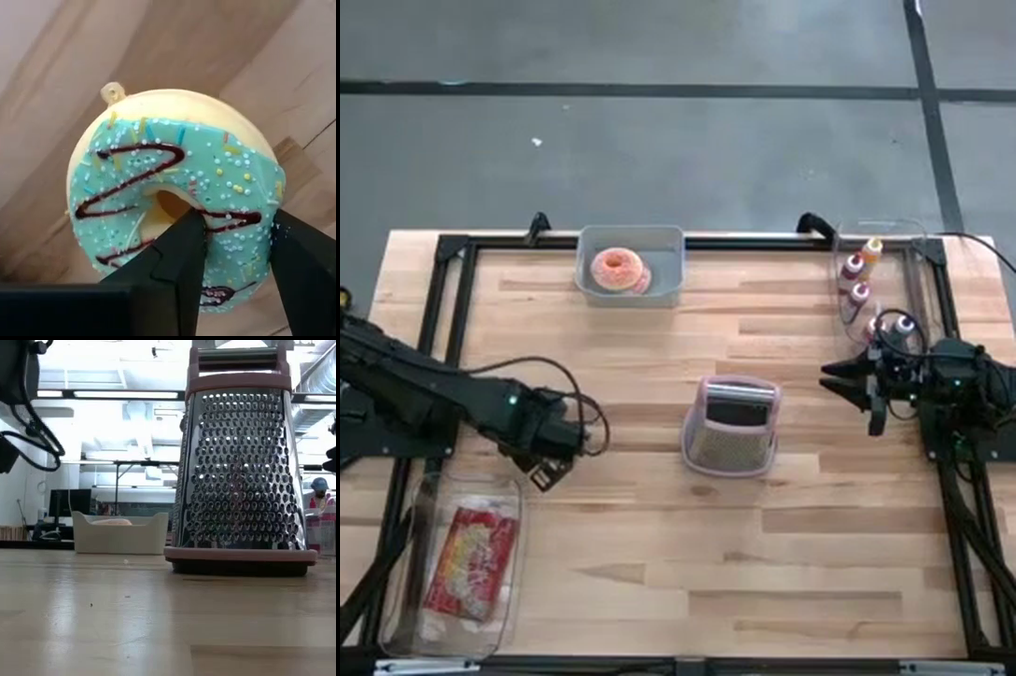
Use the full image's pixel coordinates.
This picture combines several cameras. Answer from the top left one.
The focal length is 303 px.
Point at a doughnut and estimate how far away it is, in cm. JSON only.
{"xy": [176, 177], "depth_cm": 9.4}
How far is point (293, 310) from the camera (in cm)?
7.8
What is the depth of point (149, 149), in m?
0.093
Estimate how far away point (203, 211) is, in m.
0.095
